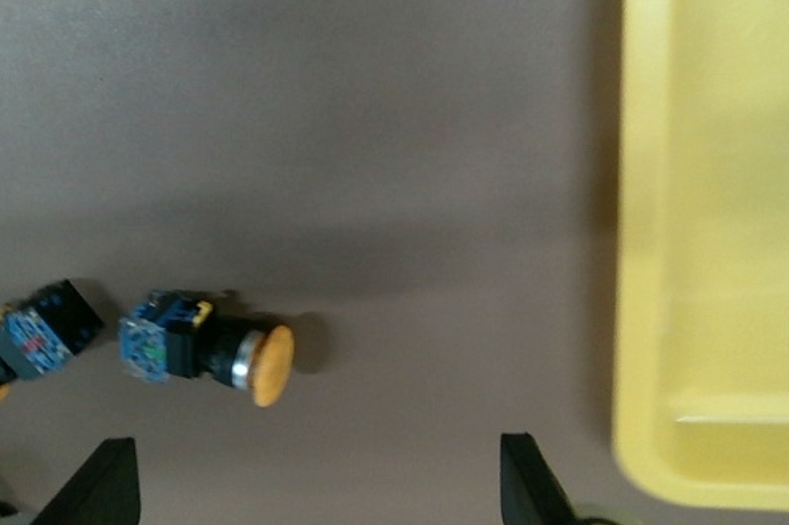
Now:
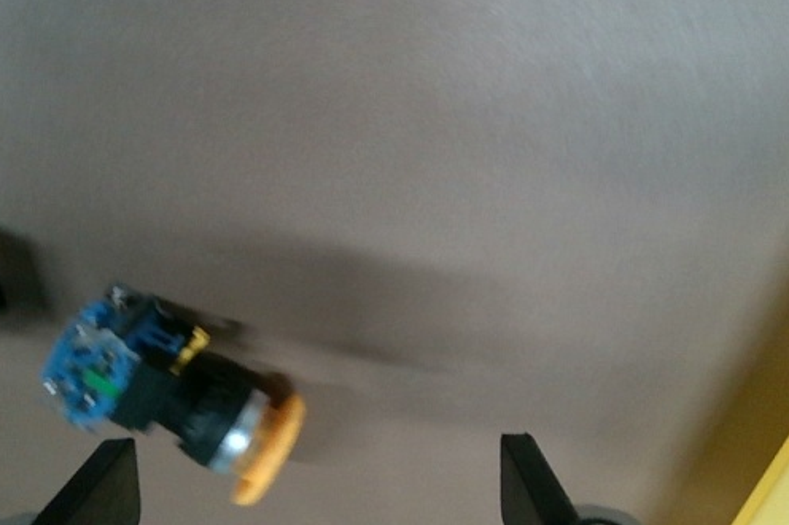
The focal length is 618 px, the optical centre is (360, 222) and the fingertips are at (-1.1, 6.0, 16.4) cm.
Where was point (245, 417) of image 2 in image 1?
[243, 349]
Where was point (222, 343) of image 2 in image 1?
[227, 306]
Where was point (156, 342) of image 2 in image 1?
[177, 318]
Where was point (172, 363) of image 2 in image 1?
[190, 328]
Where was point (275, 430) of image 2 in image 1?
[263, 351]
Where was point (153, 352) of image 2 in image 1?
[175, 324]
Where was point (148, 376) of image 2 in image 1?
[174, 339]
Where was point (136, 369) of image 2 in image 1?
[166, 338]
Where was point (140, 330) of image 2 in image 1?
[168, 313]
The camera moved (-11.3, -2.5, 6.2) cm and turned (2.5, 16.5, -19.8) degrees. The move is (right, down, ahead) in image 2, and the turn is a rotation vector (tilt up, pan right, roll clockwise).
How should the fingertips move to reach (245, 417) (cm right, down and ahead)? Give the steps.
In image 1: (243, 349)
Lens distortion: small
Without the rotation = (243, 349) rotated by (-2.5, -16.5, 19.8) degrees = (-4, 307)
Shift in x = -4 − 245 = -249 px
Pixels from centre = -4 − 360 = -364 px
Depth = (focal length × move right − pixels from centre × move ahead) / shift = (618 × (-11.3) − (-364) × 6.2) / (-249) = (-6983.4 − (-2256.8)) / (-249) = -4726.6 / (-249) = 19.0 cm
Right of the camera = (x − centre x) × depth / focal length = (245 − 360) × 19.0 / 618 = -3.5 cm
Down from the camera = (y − centre y) × depth / focal length = (417 − 222) × 19.0 / 618 = 6.0 cm
Offset = (right, down, depth) − fingertips = (-3.5, 6.0, 19.0) − (-1.1, 6.0, 16.4) = (-2.4, 0.0, 2.6) cm
Between the fingers? no
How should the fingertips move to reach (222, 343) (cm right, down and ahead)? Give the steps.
In image 1: (227, 306)
Lens distortion: small
Without the rotation = (227, 306) rotated by (-2.5, -16.5, 19.8) degrees = (-5, 255)
Shift in x = -5 − 222 = -227 px
Pixels from centre = -5 − 360 = -365 px
Depth = (focal length × move right − pixels from centre × move ahead) / shift = (618 × (-11.3) − (-365) × 6.2) / (-227) = (-6983.4 − (-2263)) / (-227) = -4720.4 / (-227) = 20.8 cm
Right of the camera = (x − centre x) × depth / focal length = (222 − 360) × 20.8 / 618 = -4.6 cm
Down from the camera = (y − centre y) × depth / focal length = (343 − 222) × 20.8 / 618 = 4.1 cm
Offset = (right, down, depth) − fingertips = (-4.6, 4.1, 20.8) − (-1.1, 6.0, 16.4) = (-3.5, -1.9, 4.4) cm
Between the fingers? no
